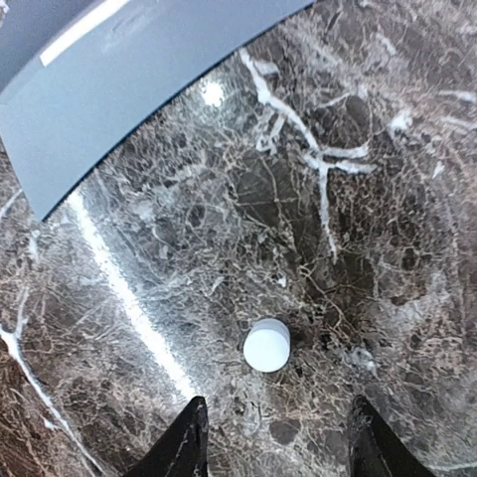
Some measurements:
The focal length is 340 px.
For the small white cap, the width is 1.9 cm.
